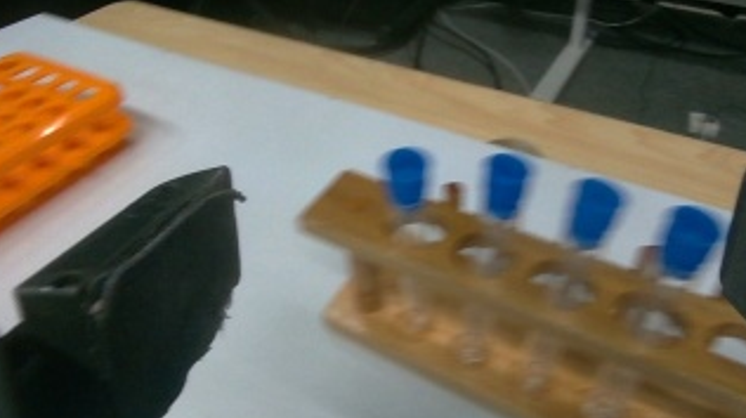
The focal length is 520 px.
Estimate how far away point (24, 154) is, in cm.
31.5
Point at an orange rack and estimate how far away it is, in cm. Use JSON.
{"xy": [24, 119], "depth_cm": 33.3}
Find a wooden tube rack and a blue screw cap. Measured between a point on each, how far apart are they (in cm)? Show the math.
Wooden tube rack: pixel (707, 400), depth ≈ 15.9 cm
Blue screw cap: pixel (506, 166), depth ≈ 17.3 cm
Difference in the image plane ≈ 9.5 cm
Depth difference = 17.3 − 15.9 = 1.4 cm
Total distance = √(difference in the image plane² + depth difference²) = √(9.5² + 1.4²) = 9.6 cm
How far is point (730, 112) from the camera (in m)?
1.46
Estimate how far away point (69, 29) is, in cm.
54.2
